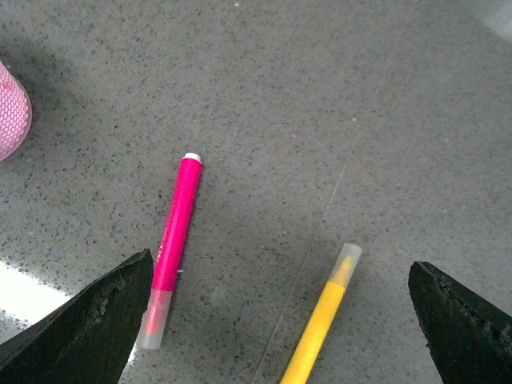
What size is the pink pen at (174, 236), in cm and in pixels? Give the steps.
True size ≈ 12.6 cm
Opposite edges: (147, 348), (194, 154)
Apparent size = sqrt((194 - 147)^2 + (348 - 154)^2) = 200 px
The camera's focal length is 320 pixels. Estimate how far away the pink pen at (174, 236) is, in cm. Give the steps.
Depth = focal length * true size / apparent size = 320 * 12.6 / 200 = 20.2 cm
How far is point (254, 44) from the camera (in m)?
0.277
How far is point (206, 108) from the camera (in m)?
0.247
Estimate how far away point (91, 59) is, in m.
0.227
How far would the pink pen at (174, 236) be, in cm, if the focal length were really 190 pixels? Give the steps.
Depth = focal length * true size / apparent size = 190 * 12.6 / 200 = 12.0 cm
